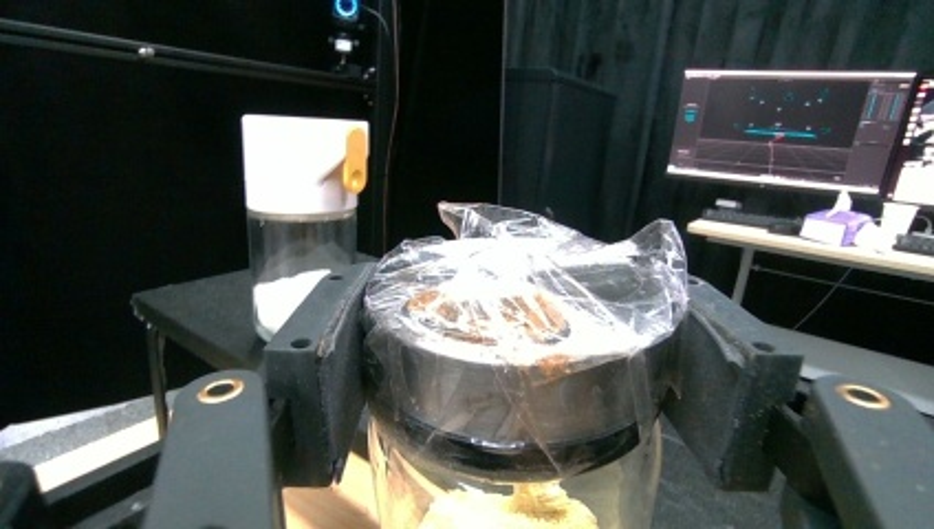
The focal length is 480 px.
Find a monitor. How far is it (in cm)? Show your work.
Location: (776, 126)
Opposite edges: (787, 186), (795, 71)
Size in the image = sqrt((795 - 787)^2 + (186 - 71)^2) = 115 px
Real size: about 34.6 cm
Distance from the camera = focal length * real size / size in the image = 480 * 34.6 / 115 = 144.4 cm
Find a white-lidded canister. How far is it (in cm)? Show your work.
Location: (307, 153)
Opposite edges: (247, 228), (355, 228)
Size in the image = 355 - 247 = 108 px
Real size: about 5.7 cm
Distance from the camera = focal length * real size / size in the image = 480 * 5.7 / 108 = 25.3 cm
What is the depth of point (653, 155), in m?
1.973
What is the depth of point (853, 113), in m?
1.397
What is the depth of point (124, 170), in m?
1.054
